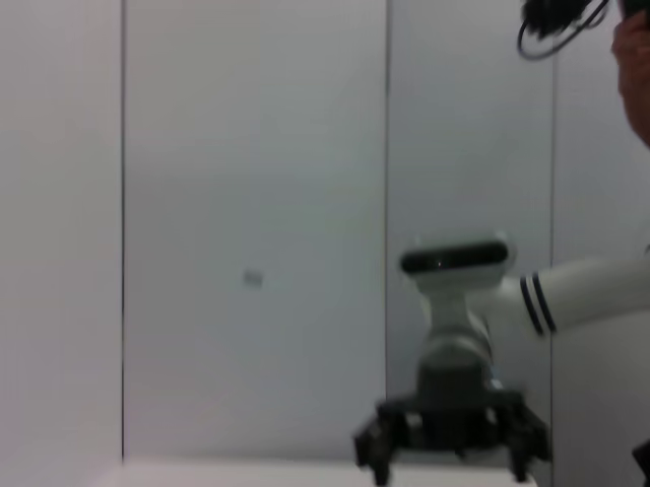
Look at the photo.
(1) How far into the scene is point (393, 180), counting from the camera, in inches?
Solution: It's 35.9 inches away.
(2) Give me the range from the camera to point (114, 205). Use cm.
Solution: Approximately 88.2 centimetres.
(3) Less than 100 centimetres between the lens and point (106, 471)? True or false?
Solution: true
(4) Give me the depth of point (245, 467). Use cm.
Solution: I'd say 88.4 centimetres.
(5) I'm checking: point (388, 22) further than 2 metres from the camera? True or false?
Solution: false
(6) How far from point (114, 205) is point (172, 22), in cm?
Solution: I get 27.6 centimetres.
